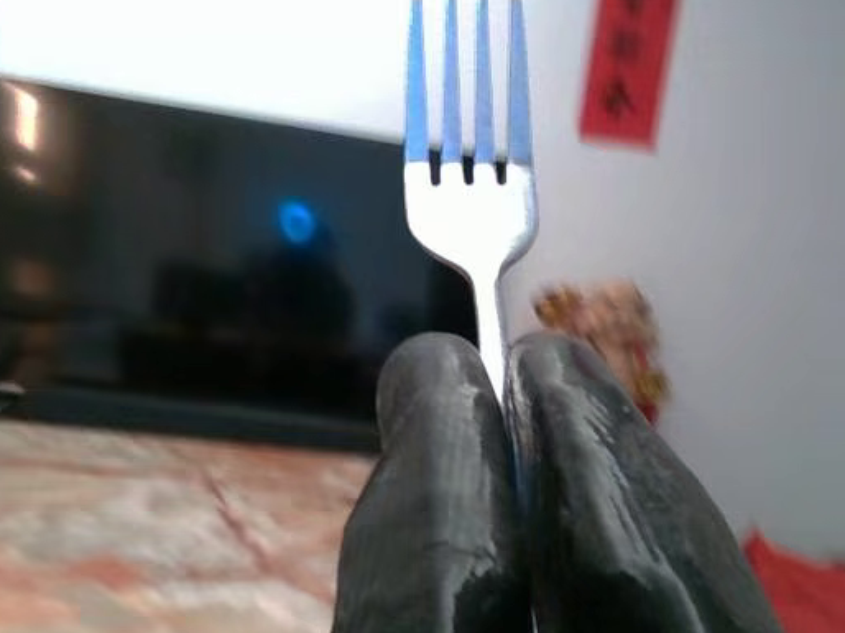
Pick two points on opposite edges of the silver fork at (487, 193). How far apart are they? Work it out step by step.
Actual span ≈ 2.3 cm
Opposite edges: (406, 199), (533, 190)
Span in pixels = √((533 − 406)² + (199 − 190)²) = 127 px
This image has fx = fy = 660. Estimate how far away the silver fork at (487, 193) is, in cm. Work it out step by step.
Depth = focal length × actual span / span in pixels = 660 × 2.3 / 127 = 12.0 cm
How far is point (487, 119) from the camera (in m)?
0.124
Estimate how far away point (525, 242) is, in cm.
11.4
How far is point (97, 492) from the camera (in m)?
0.647
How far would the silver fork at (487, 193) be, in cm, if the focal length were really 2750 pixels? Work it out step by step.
Depth = focal length × actual span / span in pixels = 2750 × 2.3 / 127 = 49.8 cm
